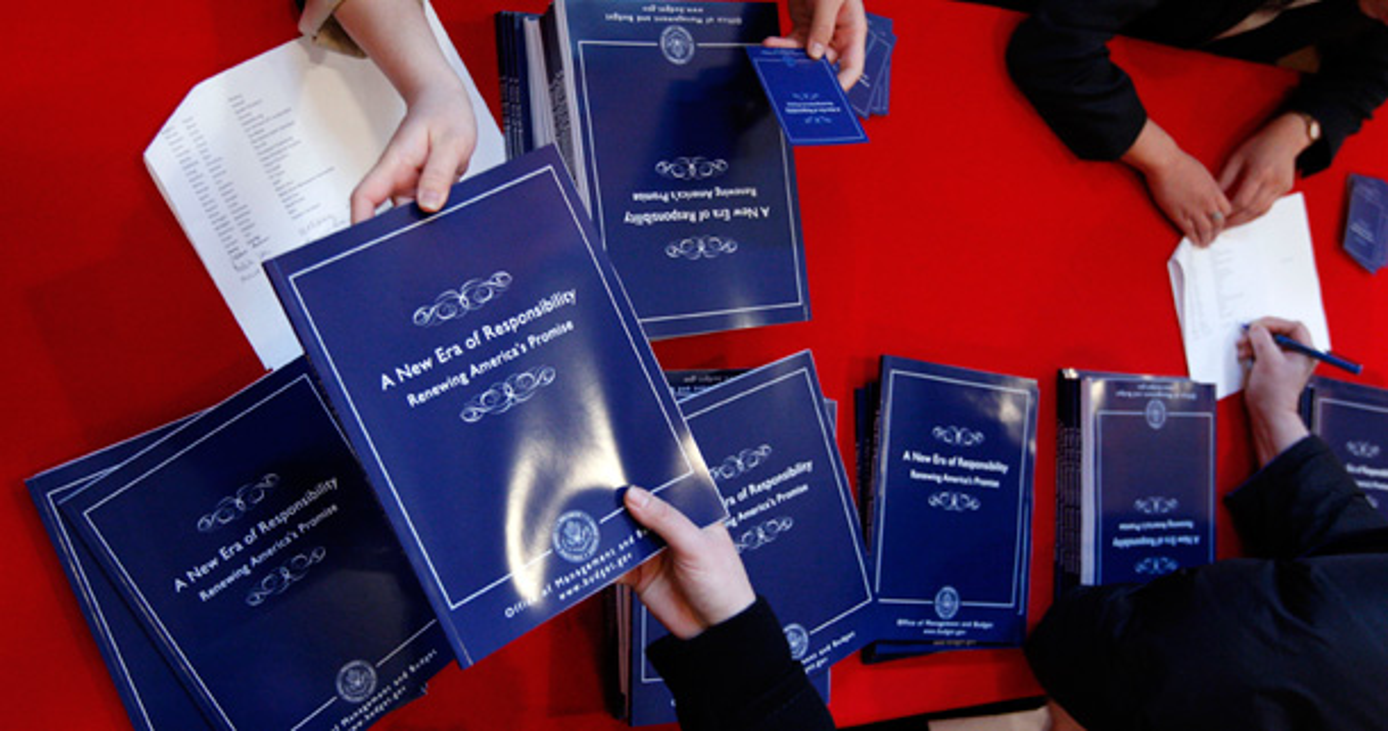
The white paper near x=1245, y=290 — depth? That's 1142 millimetres.
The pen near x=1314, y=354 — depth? That's 1101 millimetres.
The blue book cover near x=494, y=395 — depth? That's 646 millimetres.
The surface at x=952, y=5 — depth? That's 1020 millimetres.
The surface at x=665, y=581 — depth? That's 761 millimetres.
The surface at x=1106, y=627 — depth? That's 902 millimetres.
